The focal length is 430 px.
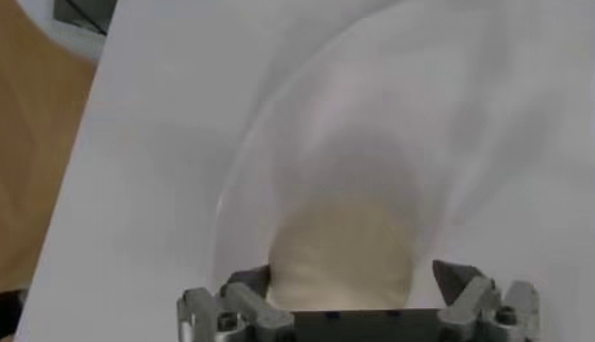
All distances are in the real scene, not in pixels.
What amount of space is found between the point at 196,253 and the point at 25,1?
851 millimetres

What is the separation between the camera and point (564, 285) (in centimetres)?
22.9

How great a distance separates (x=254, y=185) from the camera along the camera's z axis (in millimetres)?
242

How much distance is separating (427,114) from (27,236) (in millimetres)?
1189

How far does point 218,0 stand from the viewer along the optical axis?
10.64 inches

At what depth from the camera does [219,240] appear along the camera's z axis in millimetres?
242

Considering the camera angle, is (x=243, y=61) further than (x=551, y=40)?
Yes

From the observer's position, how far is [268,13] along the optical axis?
0.265m

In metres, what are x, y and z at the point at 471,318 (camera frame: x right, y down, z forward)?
(0.061, 0.052, 0.143)

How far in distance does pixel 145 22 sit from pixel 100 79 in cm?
4.6

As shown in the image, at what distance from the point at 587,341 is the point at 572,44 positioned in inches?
6.66

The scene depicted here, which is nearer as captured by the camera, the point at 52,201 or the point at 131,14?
the point at 131,14

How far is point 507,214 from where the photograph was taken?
23.5 centimetres

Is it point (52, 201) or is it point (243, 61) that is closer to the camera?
point (243, 61)

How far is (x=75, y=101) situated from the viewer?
1116 millimetres

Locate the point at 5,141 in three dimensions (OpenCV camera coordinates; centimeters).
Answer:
(-72.9, -7.2, 115.3)

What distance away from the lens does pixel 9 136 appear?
1.151 metres
